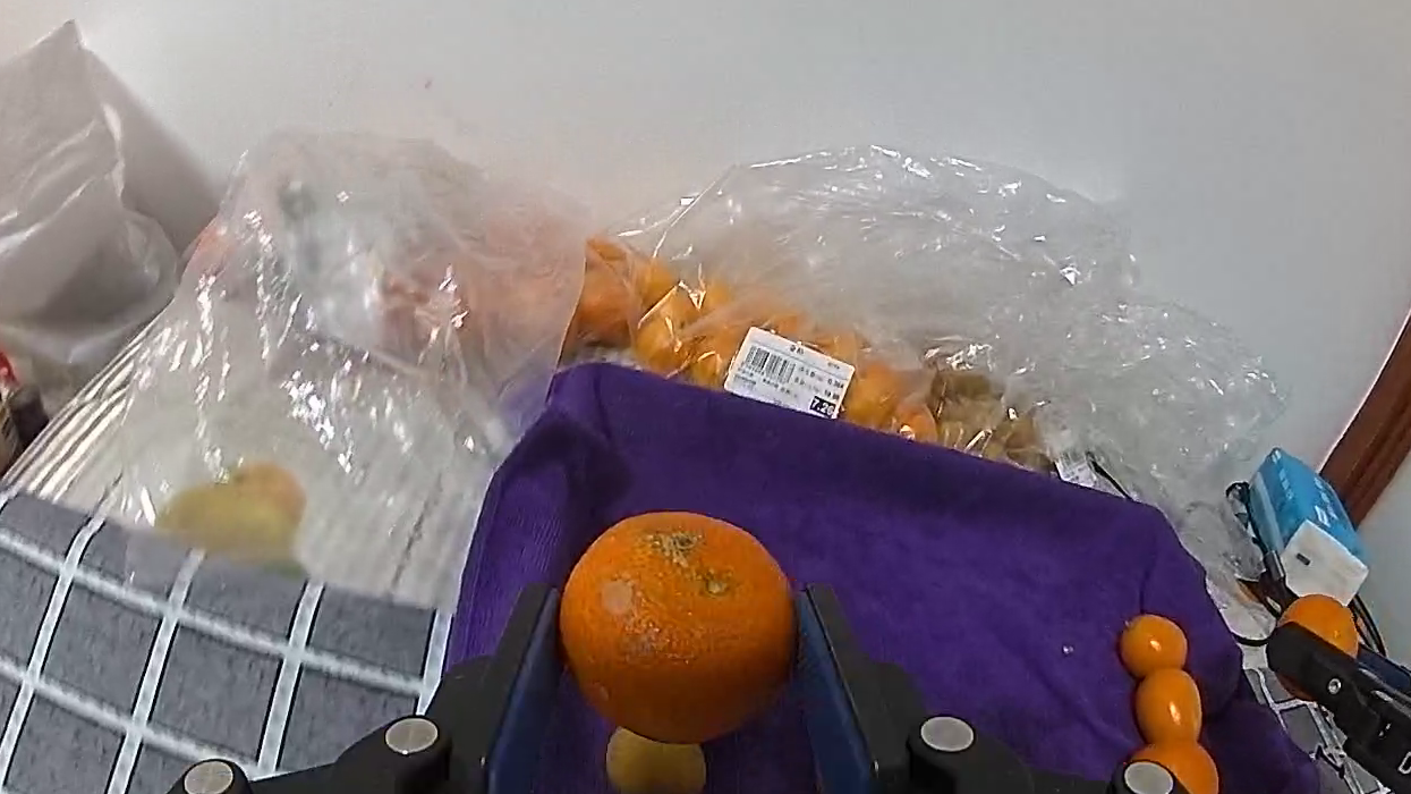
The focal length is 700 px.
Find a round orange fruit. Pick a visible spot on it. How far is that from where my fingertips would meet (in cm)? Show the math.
Where the fingertips would meet: pixel (675, 605), depth ≈ 13.1 cm
Round orange fruit: pixel (678, 611), depth ≈ 10.3 cm
Ahead = object depth - fingertip depth = 10.3 - 13.1 = -2.8 cm
Right of the fingertips ≈ 0.0 cm
Down from the fingertips ≈ -0.6 cm
Distance = sqrt(ahead^2 + right^2 + down^2) = sqrt((-2.8)^2 + 0.0^2 + (-0.6)^2) = 2.9 cm
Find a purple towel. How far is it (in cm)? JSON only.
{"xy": [1000, 581], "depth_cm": 29.3}
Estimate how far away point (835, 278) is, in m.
0.37
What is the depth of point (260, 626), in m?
0.18
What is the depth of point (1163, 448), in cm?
39.5
